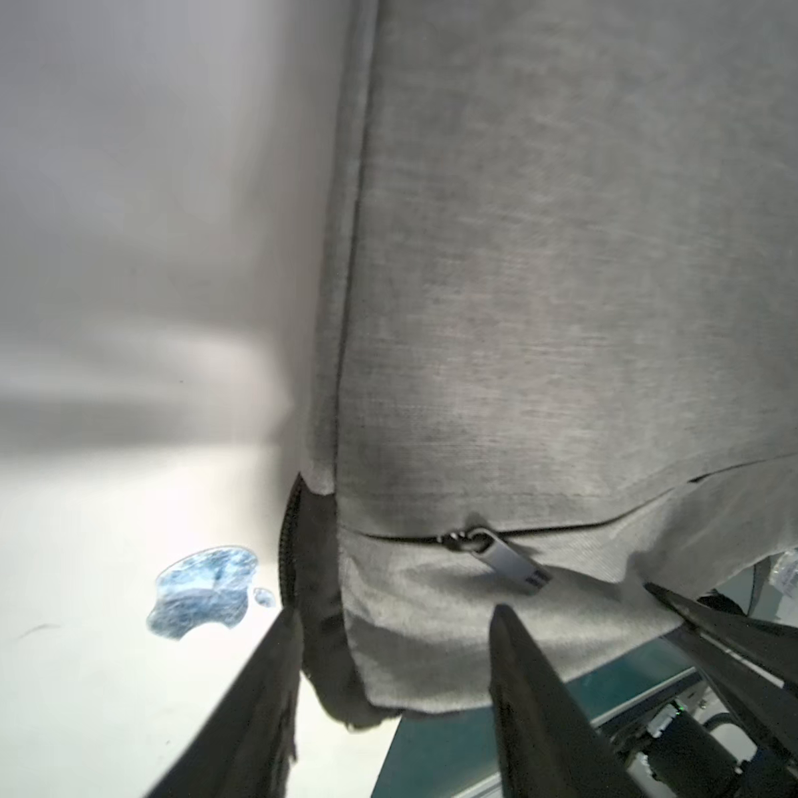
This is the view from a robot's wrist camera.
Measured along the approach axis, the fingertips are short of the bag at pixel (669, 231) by 1.9 inches.
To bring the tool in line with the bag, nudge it right.
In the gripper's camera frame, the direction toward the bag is up.
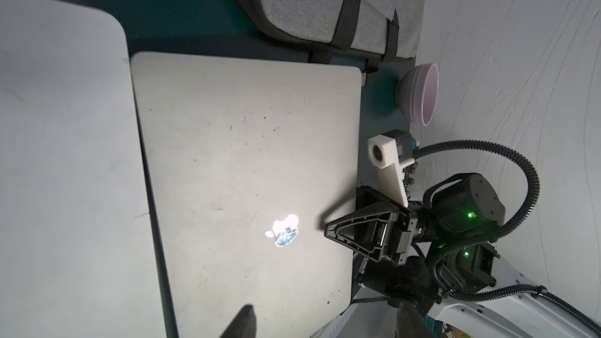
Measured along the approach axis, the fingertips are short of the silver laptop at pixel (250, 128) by 6.1 inches.
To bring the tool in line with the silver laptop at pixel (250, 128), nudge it left.
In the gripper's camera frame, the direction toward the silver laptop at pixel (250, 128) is up.
